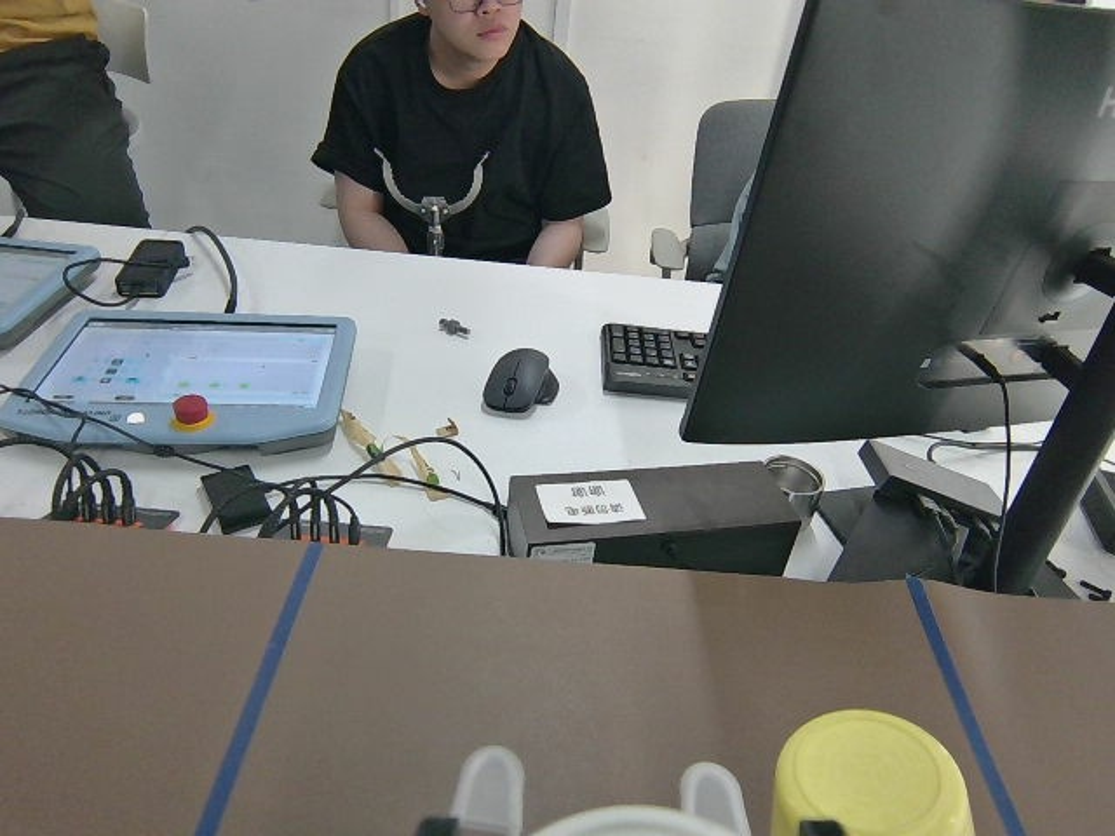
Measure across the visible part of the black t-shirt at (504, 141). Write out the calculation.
Real span ~ 50.0 cm
Edge pixels: (327, 127), (601, 149)
Span in pixels = sqrt((601 - 327)**2 + (149 - 127)**2) = 275 px
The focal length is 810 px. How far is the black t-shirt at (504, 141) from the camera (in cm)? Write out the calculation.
Depth = focal length * real span / span in pixels = 810 * 50.0 / 275 = 147.3 cm
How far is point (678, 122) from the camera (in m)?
2.243
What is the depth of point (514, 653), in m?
0.469
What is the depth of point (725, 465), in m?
0.699
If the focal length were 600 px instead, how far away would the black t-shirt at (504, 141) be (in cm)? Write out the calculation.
Depth = focal length * real span / span in pixels = 600 * 50.0 / 275 = 109.1 cm
